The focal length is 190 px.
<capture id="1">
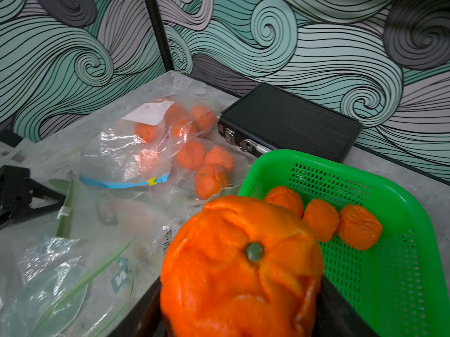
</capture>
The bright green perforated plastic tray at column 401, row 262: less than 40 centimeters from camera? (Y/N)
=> Y
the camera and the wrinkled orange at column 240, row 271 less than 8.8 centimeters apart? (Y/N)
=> Y
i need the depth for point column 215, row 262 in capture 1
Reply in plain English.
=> 6.8 centimeters from the camera.
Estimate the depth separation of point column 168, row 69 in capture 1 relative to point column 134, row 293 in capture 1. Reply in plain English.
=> It's 51.7 centimeters farther away.
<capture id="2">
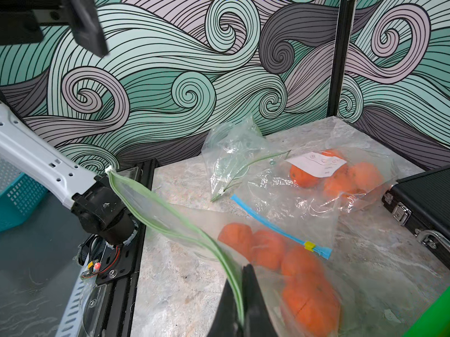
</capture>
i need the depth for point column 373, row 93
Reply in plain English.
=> 57.6 centimeters from the camera.
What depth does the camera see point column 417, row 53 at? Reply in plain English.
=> Looks like 43.3 centimeters.
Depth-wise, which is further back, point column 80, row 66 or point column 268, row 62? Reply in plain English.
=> Point column 268, row 62 lies farther out.
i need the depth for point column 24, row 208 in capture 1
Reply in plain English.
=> Depth: 31.0 centimeters.
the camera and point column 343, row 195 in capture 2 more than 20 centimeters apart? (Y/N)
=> Y
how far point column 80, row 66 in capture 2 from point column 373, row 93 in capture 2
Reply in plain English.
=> Somewhere around 87.1 centimeters.
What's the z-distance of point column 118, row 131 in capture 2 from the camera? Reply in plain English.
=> That's 66.3 centimeters.
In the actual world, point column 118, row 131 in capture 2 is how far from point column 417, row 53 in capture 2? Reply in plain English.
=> About 87.5 centimeters, straight-line.
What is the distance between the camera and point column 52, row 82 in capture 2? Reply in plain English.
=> Estimated at 55.2 centimeters.
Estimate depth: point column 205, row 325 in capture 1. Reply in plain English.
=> The depth is 5.7 centimeters.
